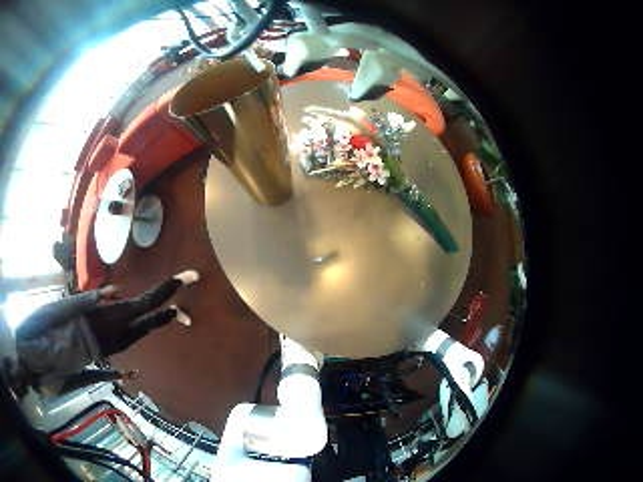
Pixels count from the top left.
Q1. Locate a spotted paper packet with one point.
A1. no spotted paper packet visible

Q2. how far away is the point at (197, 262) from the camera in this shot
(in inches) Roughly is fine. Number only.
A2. 51

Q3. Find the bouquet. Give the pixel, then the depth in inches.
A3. (372, 161), 7 inches

